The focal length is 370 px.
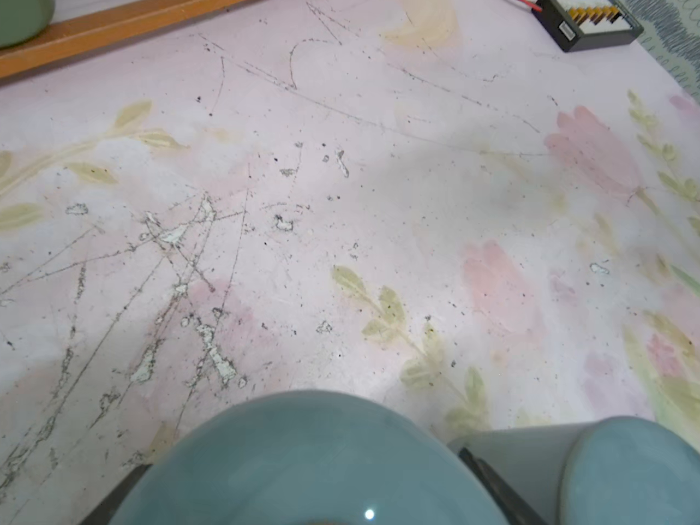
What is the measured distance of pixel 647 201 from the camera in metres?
0.38

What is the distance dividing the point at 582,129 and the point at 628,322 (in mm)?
189

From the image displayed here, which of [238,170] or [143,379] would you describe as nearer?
[143,379]

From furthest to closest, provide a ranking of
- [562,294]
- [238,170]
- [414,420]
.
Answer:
[562,294] > [238,170] > [414,420]

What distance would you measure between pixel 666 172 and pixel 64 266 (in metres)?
0.53

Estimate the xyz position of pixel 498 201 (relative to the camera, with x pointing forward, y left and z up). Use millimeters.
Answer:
(303, -113, 44)

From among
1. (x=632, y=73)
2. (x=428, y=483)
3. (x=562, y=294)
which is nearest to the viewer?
(x=428, y=483)

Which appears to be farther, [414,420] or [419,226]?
[419,226]

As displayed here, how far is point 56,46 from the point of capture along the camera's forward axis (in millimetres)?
187

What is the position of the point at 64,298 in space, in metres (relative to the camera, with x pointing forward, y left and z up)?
(0.161, 0.137, -0.016)

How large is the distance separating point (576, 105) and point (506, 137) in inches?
4.89

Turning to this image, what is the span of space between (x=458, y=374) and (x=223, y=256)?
0.496ft

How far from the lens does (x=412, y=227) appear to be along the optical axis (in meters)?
0.26

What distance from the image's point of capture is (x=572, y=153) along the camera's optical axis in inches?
14.50

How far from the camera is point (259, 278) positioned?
0.20 metres

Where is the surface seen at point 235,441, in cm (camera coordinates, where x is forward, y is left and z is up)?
(6.3, 2.1, -3.0)

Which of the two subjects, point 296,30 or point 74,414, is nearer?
point 74,414

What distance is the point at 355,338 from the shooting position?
0.21 metres

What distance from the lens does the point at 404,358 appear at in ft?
0.71

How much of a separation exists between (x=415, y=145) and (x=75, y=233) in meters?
0.24

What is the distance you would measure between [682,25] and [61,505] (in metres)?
0.81

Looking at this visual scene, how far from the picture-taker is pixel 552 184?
33.7cm

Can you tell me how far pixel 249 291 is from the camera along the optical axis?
19.7 centimetres
